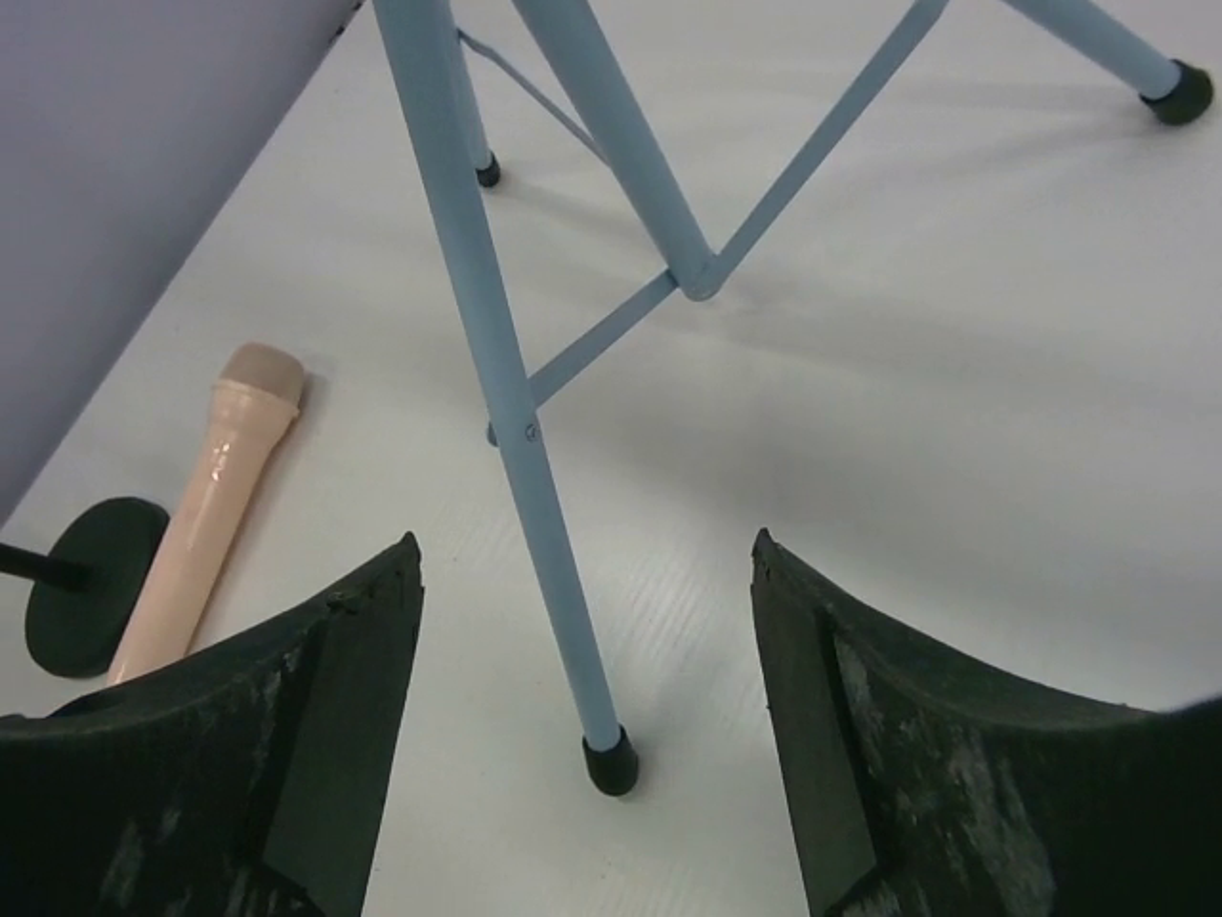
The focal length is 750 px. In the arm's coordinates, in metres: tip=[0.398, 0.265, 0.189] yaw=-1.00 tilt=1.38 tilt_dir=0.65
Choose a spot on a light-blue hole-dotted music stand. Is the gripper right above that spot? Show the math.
Light-blue hole-dotted music stand: at (422, 39)
Spot straight below the gripper: (771, 701)
Offset right in the image ≈ -0.016 m
Offset up in the image ≈ 0.104 m
Image right, in the arm's axes = (cos(yaw), sin(yaw)) = (cos(-1.00), sin(-1.00)) = (0.540, -0.841)
Image up, in the arm's axes = (-sin(yaw), cos(yaw)) = (0.841, 0.540)
Move = offset right · image right + offset up · image up = -0.016 · (0.540, -0.841) + 0.104 · (0.841, 0.540) = (0.079, 0.070) m
Target = tip + move = (0.398, 0.265) + (0.079, 0.070) = (0.477, 0.335) m
Distance to move = √(0.079² + 0.070²) = 0.106 m
Lined up (within 0.02 m)? 0.106 ≥ 0.02, so no
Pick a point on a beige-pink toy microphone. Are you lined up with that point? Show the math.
Beige-pink toy microphone: at (256, 392)
Spot straight below the gripper: (771, 701)
Offset right in the image ≈ -0.265 m
Offset up in the image ≈ 0.183 m
Image right, in the arm's axes = (cos(yaw), sin(yaw)) = (cos(-1.00), sin(-1.00)) = (0.540, -0.841)
Image up, in the arm's axes = (-sin(yaw), cos(yaw)) = (0.841, 0.540)
Move = offset right · image right + offset up · image up = -0.265 · (0.540, -0.841) + 0.183 · (0.841, 0.540) = (0.011, 0.322) m
Target = tip + move = (0.398, 0.265) + (0.011, 0.322) = (0.409, 0.587) m
Distance to move = √(0.011² + 0.322²) = 0.322 m
Lined up (within 0.02 m)? 0.322 ≥ 0.02, so no
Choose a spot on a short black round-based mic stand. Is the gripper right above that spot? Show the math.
Short black round-based mic stand: at (90, 577)
Spot straight below the gripper: (771, 701)
Offset right in the image ≈ -0.405 m
Offset up in the image ≈ 0.101 m
Image right, in the arm's axes = (cos(yaw), sin(yaw)) = (cos(-1.00), sin(-1.00)) = (0.540, -0.841)
Image up, in the arm's axes = (-sin(yaw), cos(yaw)) = (0.841, 0.540)
Move = offset right · image right + offset up · image up = -0.405 · (0.540, -0.841) + 0.101 · (0.841, 0.540) = (-0.134, 0.395) m
Target = tip + move = (0.398, 0.265) + (-0.134, 0.395) = (0.264, 0.660) m
Distance to move = √((-0.134)² + 0.395²) = 0.417 m
Lined up (within 0.02 m)? 0.417 ≥ 0.02, so no
